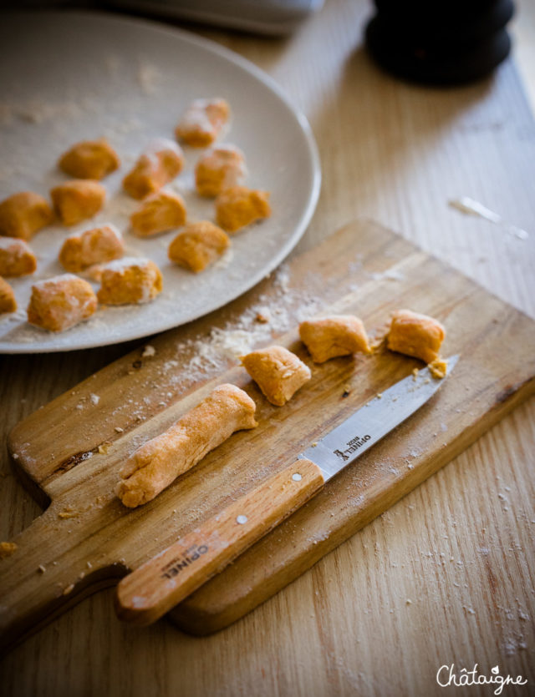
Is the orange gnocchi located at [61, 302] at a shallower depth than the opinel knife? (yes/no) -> No
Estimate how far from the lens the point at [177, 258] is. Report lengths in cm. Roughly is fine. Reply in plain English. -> Looking through the camera, the point at [177, 258] is about 51 cm away.
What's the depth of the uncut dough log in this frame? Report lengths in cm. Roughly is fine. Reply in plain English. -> The distance between the lens and the uncut dough log is 42 cm.
